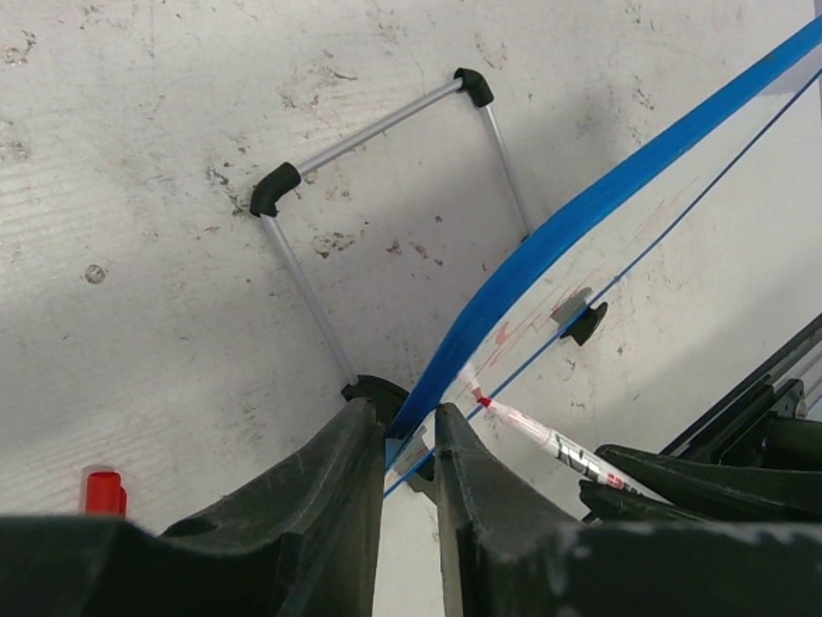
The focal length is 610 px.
Query: If the gripper moves 0.02m in the direction it points, is it still short of the marker seen at 624,483, or not? (Y/N)
Result: Y
Query: right shift needed to reach the marker seen at 624,483? (Y/N)
Result: Y
